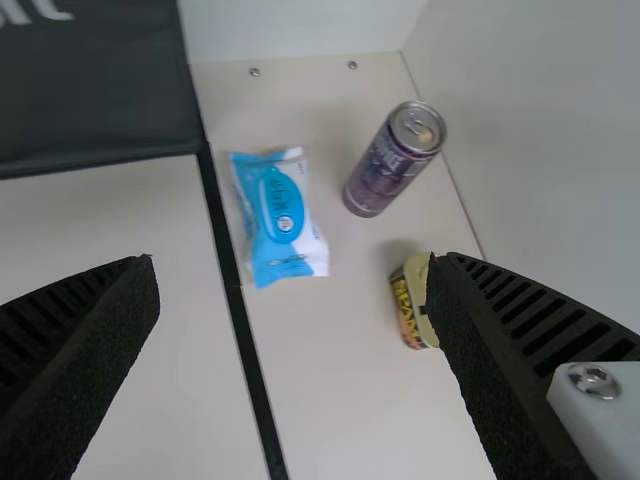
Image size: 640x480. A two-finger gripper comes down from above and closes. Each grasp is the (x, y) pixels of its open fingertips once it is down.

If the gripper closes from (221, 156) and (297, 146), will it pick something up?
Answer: No

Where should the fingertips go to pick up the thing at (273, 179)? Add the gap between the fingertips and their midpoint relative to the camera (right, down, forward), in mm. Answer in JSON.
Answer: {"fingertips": [[236, 219], [314, 209]], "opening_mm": 87, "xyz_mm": [-49, -28, 429]}

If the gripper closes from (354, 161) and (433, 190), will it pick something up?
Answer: No

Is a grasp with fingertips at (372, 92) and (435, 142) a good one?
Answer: No

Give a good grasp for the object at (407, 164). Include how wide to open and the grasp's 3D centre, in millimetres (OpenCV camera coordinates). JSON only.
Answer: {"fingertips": [[372, 120], [437, 171]], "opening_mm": 79, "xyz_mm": [80, -90, 377]}

